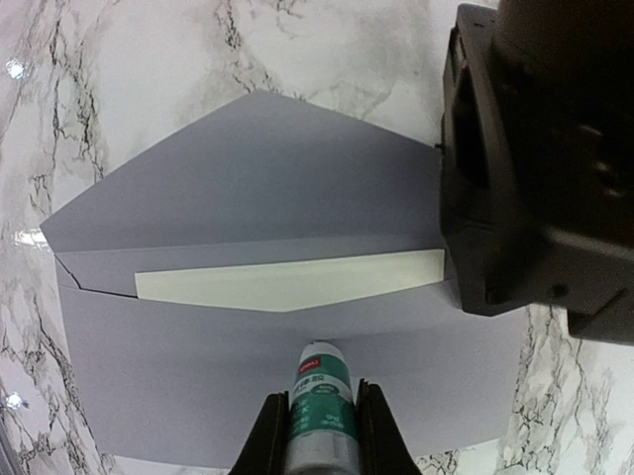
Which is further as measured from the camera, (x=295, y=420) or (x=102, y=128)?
(x=102, y=128)

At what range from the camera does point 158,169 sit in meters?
0.132

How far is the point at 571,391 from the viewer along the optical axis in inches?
5.44

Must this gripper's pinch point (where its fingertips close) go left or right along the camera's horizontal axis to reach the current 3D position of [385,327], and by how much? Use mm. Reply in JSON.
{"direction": "right", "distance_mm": 30}

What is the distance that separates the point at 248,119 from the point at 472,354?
0.140 metres

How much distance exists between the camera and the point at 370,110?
131 mm

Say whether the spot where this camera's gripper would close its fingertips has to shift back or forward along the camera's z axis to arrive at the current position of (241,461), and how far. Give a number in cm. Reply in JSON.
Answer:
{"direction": "back", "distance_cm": 3.6}

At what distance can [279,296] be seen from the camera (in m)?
0.134

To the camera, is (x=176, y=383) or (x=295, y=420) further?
(x=176, y=383)

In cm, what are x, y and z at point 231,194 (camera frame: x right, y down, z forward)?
(-3.1, -1.6, 13.2)

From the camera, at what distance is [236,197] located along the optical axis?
132 mm

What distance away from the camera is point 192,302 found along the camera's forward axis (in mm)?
134

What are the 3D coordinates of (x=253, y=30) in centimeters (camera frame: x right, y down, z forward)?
(-2.4, -8.9, 12.9)

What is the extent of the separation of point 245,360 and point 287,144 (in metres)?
0.090

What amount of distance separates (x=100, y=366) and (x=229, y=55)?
0.509ft

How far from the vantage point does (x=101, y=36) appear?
0.128 metres

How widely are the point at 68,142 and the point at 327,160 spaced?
0.400ft

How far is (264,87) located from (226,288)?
0.083 m

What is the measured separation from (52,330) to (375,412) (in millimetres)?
159

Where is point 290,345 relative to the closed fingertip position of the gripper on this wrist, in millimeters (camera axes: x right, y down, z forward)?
(-8, -7, 42)

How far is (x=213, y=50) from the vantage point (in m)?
0.129

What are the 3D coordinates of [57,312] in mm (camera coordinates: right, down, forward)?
(-124, 38, 135)

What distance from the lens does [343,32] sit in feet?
0.423

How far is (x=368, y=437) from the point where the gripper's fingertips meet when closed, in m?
0.032
